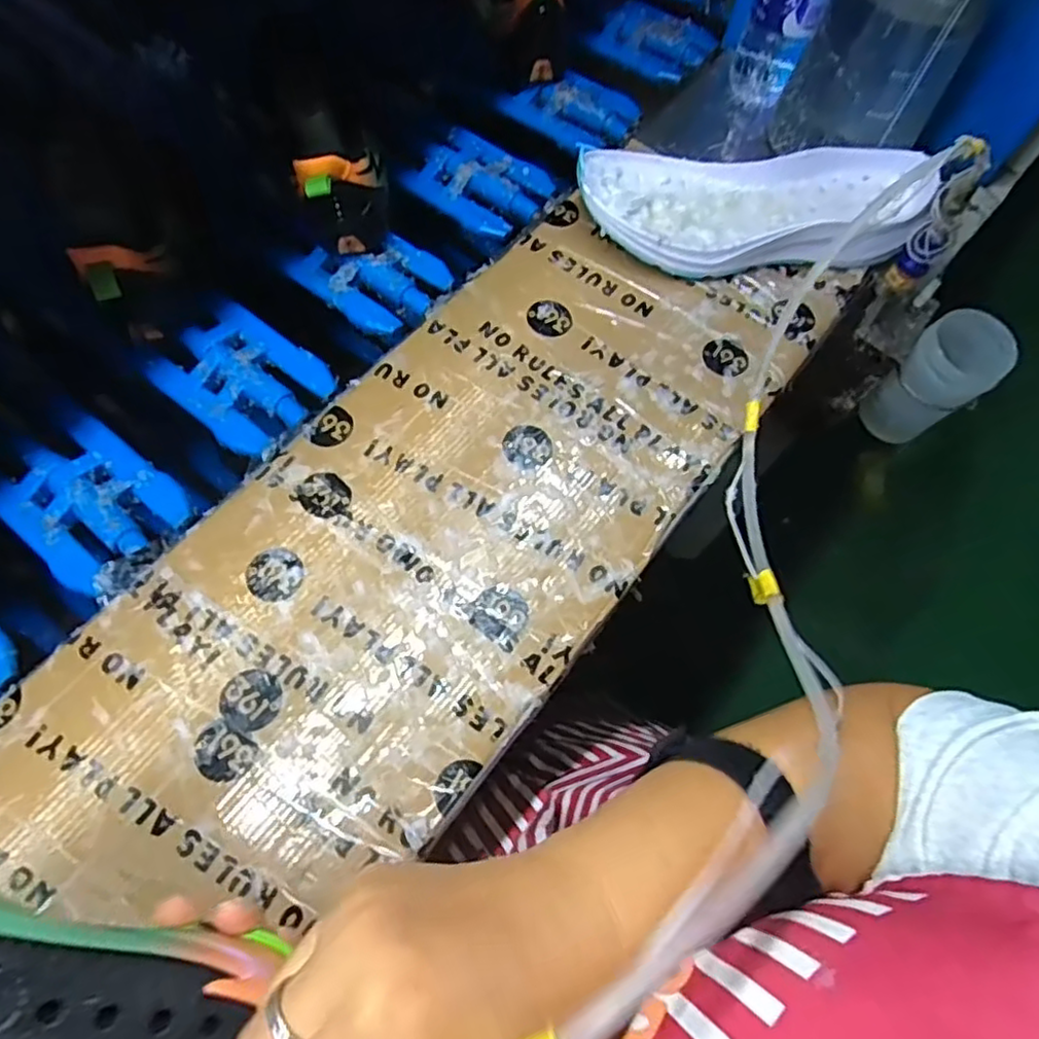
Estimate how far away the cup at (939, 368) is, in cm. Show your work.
Endpoints: (861, 423), (1008, 326)
True size ~ 16.5 cm
Size in the image = sqrt((1008 - 861)**2 + (423 - 326)**2) = 176 px
Focal length ~ 670 px
Distance from the camera = focal length * true size / size in the image = 670 * 16.5 / 176 = 62.8 cm
